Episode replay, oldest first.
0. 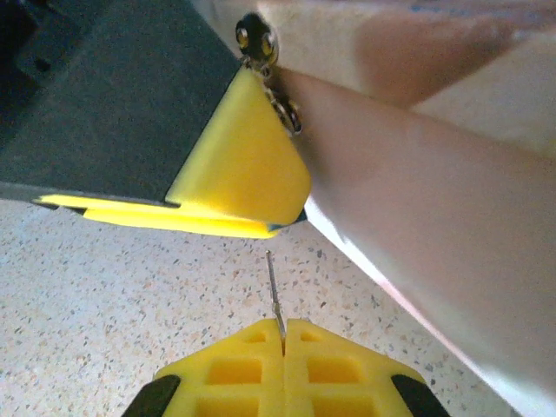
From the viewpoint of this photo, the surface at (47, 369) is 8.4 inches away.
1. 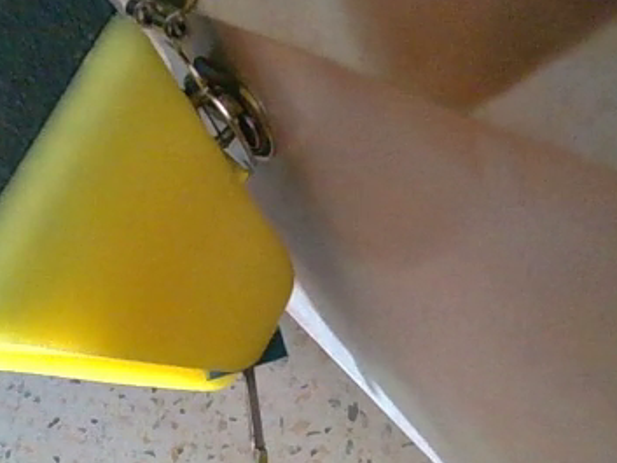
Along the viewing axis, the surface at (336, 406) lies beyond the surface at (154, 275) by 4.4 inches.
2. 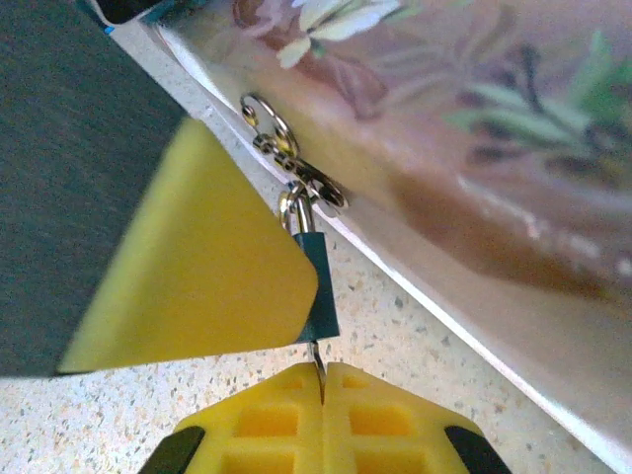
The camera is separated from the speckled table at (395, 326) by 5.3 inches.
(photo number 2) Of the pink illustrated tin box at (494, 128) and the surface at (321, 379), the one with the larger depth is the surface at (321, 379).
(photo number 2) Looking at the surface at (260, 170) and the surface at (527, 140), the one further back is the surface at (260, 170).
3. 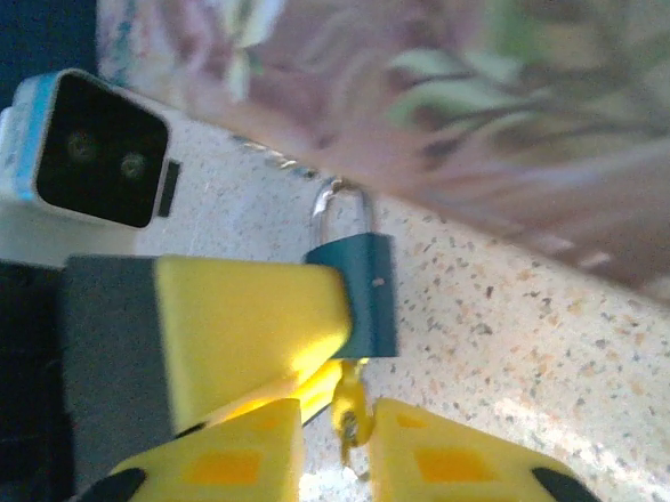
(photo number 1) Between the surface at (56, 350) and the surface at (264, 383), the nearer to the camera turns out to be the surface at (56, 350).
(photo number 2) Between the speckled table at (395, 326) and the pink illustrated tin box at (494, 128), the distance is 3.5 inches.
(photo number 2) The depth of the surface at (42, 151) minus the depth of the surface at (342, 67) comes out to -1.4 inches.
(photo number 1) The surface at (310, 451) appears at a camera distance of 7.0 inches.
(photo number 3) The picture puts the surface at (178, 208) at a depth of 14.3 inches.
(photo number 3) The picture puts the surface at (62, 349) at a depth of 4.4 inches.
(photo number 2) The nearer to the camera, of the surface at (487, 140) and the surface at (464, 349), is the surface at (487, 140).
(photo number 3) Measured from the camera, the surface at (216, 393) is 3.2 inches away.
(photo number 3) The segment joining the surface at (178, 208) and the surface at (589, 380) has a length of 12.7 inches.
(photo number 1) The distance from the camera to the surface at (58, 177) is 2.5 inches.
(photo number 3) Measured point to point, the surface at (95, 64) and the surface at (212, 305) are 25.2 inches apart.
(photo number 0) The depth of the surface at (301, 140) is 4.4 inches.
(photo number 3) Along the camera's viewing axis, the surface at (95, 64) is 23.2 inches out.
